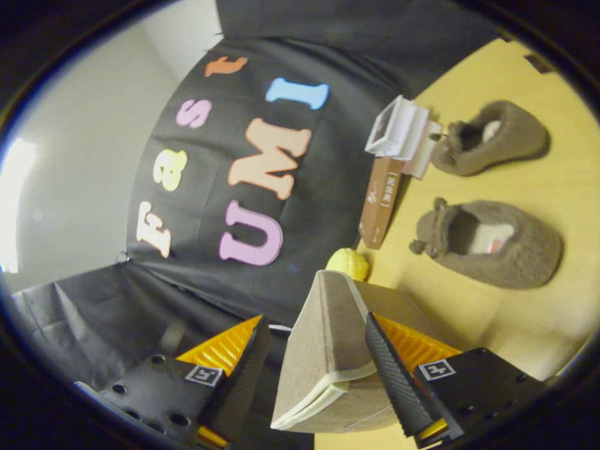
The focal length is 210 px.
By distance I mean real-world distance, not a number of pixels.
How far from point x=424, y=109 is point x=221, y=143? Tell me briefly.
Answer: 87.2cm
Compute the norm of the vector from point x=425, y=318 to point x=154, y=336. Tell me briefly.
Answer: Roughly 103.2cm.
Find the depth of point x=257, y=272. Tell me briefly.
Answer: Looks like 104.3cm.
Next: point x=154, y=336 or point x=221, y=143, which is closer to the camera? Answer in a sentence.
Answer: It's point x=154, y=336.
i need the depth for point x=262, y=233
Tell me briefly.
Answer: Roughly 99.8cm.
If you measured straight from point x=262, y=233 to point x=257, y=272 with a ruler, what would you get? Answer in a sentence.
Answer: That's roughly 23.6cm.
